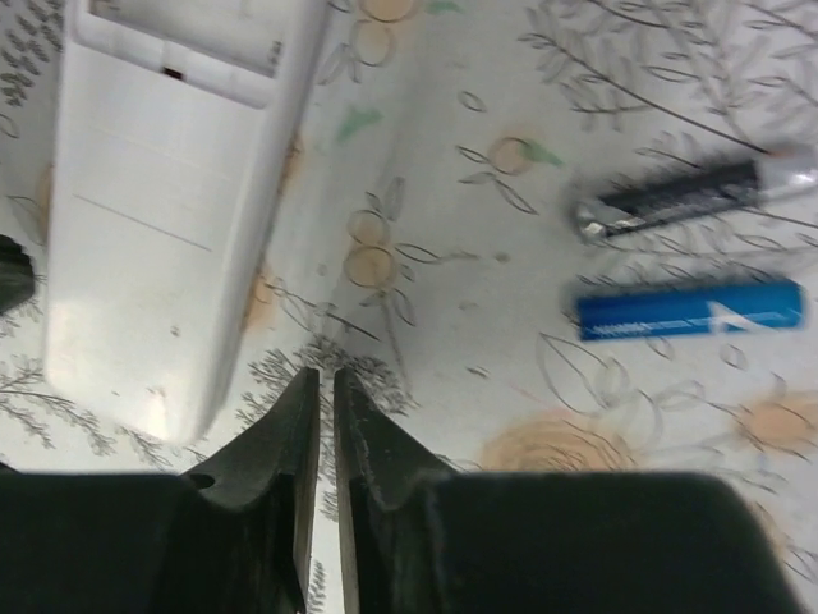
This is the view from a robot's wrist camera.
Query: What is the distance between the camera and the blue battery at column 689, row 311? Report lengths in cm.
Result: 11.6
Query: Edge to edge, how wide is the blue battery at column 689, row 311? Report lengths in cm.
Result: 1.0
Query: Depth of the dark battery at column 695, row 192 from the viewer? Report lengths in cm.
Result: 10.7
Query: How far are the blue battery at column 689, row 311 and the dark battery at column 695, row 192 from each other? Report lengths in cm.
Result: 2.5
